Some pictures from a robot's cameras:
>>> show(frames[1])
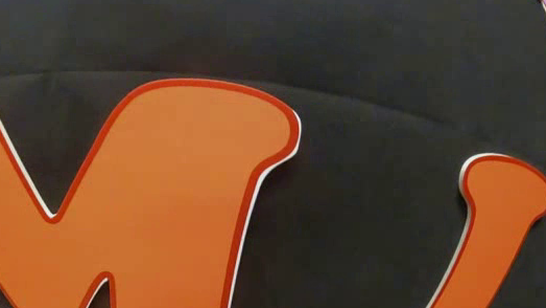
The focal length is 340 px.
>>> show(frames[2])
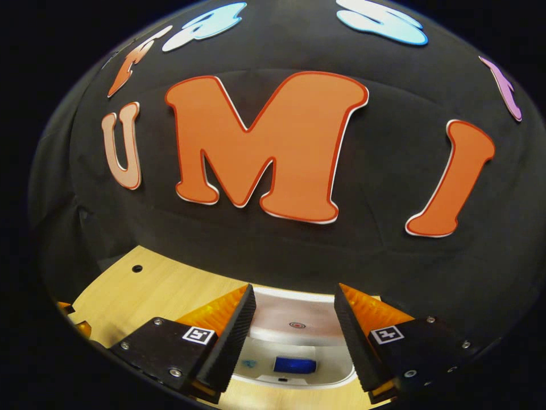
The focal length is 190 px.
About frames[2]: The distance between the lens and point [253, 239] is 391 mm.
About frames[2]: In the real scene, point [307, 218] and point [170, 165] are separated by 304 mm, point to point.
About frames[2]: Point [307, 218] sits 320 mm from the camera.
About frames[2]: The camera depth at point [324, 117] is 221 mm.
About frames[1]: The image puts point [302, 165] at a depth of 234 mm.
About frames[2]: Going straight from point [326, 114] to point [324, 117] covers 7 mm.
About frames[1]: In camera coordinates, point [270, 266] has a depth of 238 mm.
